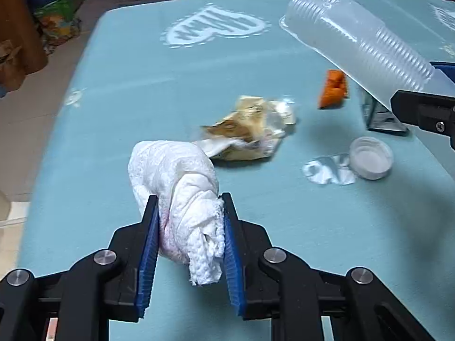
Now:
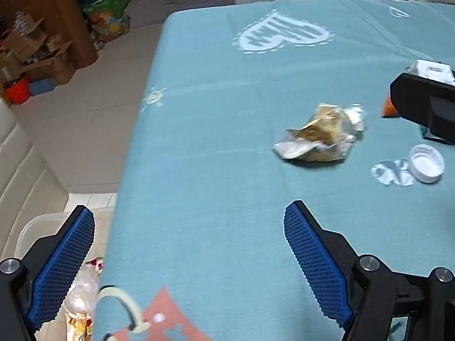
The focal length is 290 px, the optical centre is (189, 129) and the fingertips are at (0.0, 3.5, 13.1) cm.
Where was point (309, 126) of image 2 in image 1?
[225, 121]
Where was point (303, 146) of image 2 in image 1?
[219, 144]
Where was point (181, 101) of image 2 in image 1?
[100, 101]
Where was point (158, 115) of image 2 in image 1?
[75, 117]
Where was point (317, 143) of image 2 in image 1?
[234, 140]
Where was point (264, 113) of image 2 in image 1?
[185, 109]
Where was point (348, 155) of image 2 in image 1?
[276, 152]
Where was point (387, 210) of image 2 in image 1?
[321, 213]
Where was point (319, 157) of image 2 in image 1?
[240, 156]
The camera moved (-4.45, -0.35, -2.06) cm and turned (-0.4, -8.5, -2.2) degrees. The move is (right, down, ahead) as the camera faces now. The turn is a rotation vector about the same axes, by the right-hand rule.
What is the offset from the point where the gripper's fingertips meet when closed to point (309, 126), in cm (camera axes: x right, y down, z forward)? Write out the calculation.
Match in image 1: (225, 121)
Lens distortion: too large to triangulate
Depth by eye ≈ 24.1 cm
Right of the camera ≈ 10.6 cm
Down from the camera ≈ -0.3 cm
Offset = (right, down, depth) - fingertips = (10.6, -0.3, 24.1) - (0.0, 3.5, 13.1) = (10.6, -3.8, 11.0) cm
Between the fingers? no
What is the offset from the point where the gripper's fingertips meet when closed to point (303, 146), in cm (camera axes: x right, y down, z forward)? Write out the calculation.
Match in image 1: (219, 144)
Lens distortion: too large to triangulate
Depth by eye ≈ 24.2 cm
Right of the camera ≈ 10.1 cm
Down from the camera ≈ 1.6 cm
Offset = (right, down, depth) - fingertips = (10.1, 1.6, 24.2) - (0.0, 3.5, 13.1) = (10.1, -1.9, 11.1) cm
Between the fingers? no
